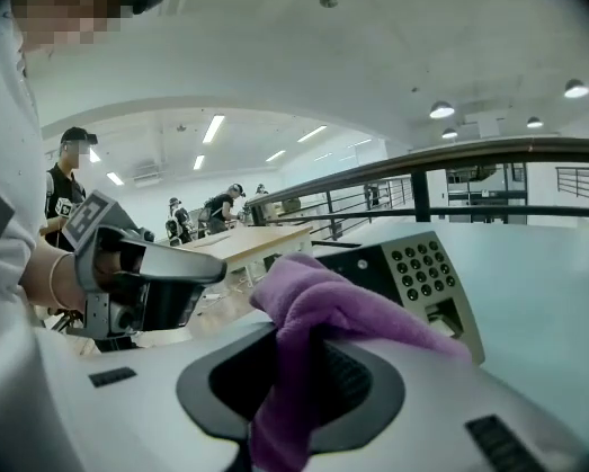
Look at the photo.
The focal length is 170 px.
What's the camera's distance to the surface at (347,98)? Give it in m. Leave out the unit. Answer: 2.547
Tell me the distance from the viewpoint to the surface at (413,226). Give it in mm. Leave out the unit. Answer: 541
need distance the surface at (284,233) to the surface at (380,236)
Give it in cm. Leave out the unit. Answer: 54.3
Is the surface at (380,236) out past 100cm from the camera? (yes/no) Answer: no
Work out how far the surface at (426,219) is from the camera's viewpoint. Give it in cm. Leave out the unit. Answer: 61.7
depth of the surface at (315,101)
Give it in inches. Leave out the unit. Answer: 88.1
